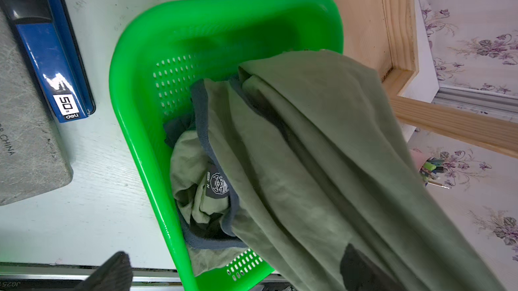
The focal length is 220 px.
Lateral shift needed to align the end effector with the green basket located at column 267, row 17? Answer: right: 3.0 cm
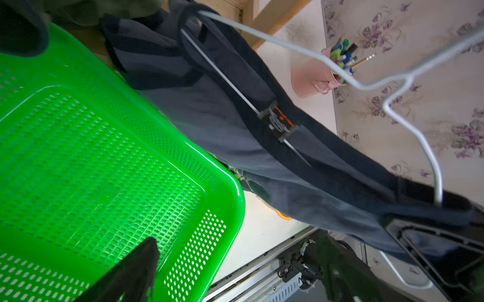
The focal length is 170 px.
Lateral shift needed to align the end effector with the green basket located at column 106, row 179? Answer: left: 21.2 cm
